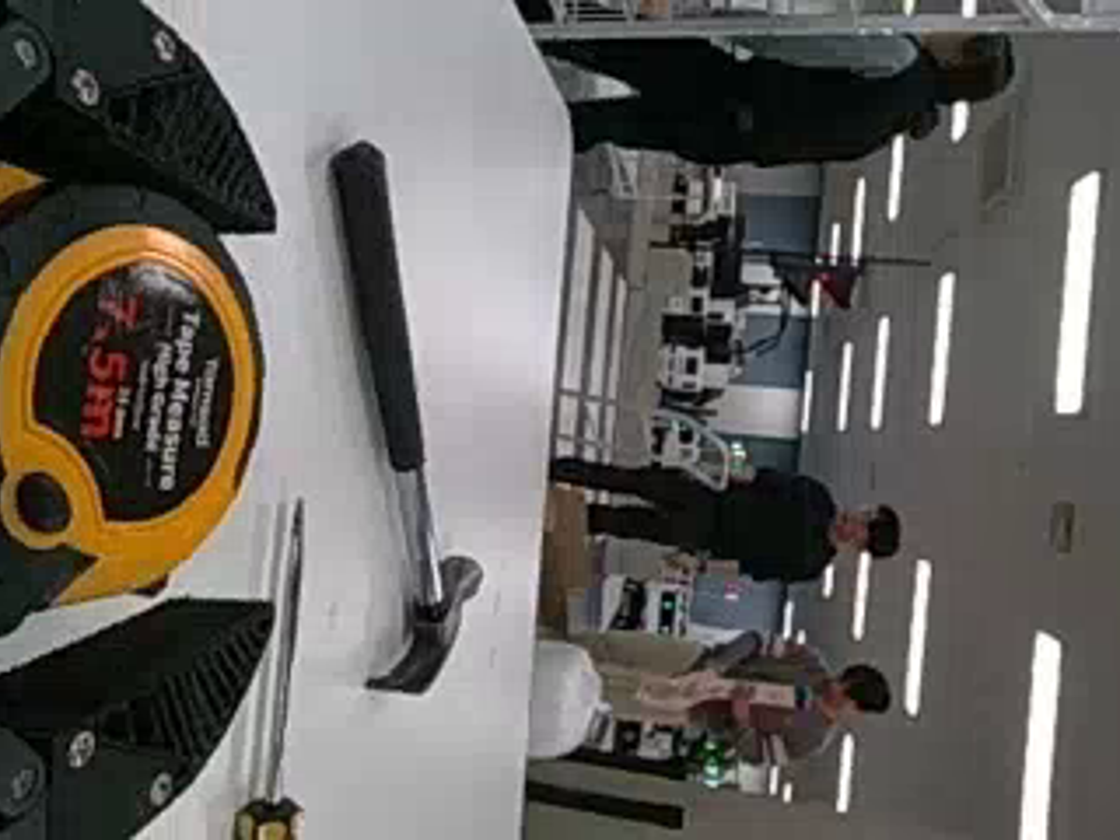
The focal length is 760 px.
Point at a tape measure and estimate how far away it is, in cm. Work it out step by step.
Pixel: (103, 495)
Endpoints: (87, 187), (87, 596)
Apparent size = 596 - 187 = 409 px
Physical size ~ 6.6 cm
Distance from the camera = focal length * physical size / apparent size = 760 * 6.6 / 409 = 12.3 cm
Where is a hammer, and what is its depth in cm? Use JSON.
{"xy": [446, 579], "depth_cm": 40.2}
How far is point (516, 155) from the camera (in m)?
0.49
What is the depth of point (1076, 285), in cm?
390.2
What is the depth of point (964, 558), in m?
5.35
